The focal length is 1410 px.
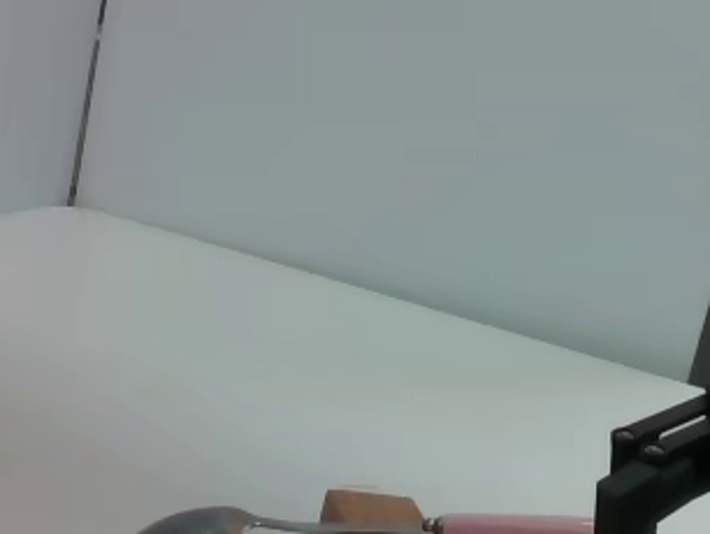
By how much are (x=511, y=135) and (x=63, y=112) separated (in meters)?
0.282

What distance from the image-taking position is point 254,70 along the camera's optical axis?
890 millimetres

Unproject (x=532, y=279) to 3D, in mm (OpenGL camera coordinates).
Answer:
(107, -8, -848)

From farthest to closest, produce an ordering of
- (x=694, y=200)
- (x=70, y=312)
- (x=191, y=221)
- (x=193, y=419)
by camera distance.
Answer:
(x=191, y=221) > (x=694, y=200) > (x=70, y=312) > (x=193, y=419)

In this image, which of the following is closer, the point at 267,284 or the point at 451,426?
the point at 451,426

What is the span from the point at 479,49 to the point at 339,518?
0.463 metres

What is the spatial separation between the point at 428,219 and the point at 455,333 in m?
0.086

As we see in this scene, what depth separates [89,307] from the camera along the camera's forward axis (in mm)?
704

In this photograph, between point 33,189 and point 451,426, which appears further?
point 33,189

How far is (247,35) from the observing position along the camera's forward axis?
889 mm

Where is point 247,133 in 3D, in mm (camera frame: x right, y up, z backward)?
(-68, 85, -897)

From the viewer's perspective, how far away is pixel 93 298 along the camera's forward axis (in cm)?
72.4

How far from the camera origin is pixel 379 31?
860 mm

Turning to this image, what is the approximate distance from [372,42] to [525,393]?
0.260 metres

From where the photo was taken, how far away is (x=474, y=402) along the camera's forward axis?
68.6 centimetres

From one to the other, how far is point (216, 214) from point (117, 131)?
0.287 ft

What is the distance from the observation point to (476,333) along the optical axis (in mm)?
823

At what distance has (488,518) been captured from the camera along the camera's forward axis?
1.442 feet

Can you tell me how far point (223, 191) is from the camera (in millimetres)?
907

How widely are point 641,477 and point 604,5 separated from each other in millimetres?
518

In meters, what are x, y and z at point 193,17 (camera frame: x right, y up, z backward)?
(-0.102, 0.158, -0.899)

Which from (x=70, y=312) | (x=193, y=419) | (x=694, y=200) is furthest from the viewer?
(x=694, y=200)

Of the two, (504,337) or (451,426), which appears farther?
(504,337)
